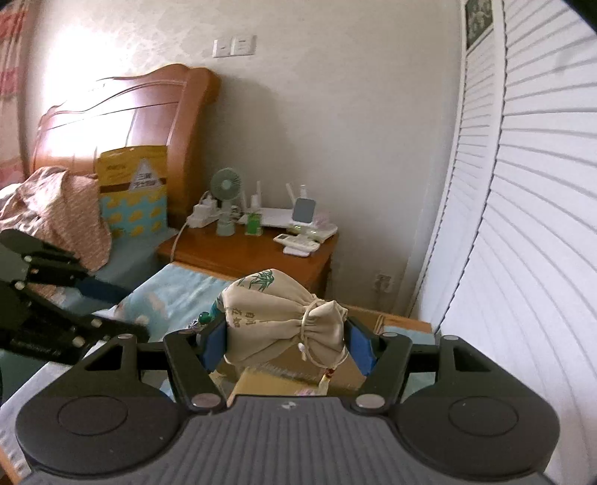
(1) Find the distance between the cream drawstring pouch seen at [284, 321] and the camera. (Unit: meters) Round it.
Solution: 0.13 m, roughly.
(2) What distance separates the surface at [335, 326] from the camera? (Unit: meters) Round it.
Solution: I'd estimate 0.13 m.
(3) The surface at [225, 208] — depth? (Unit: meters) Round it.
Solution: Approximately 0.86 m.
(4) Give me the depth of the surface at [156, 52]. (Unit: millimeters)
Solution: Its depth is about 908 mm.
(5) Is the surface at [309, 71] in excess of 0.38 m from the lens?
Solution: yes
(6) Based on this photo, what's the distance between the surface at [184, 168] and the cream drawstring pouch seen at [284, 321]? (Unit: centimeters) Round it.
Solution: That's roughly 88 cm.
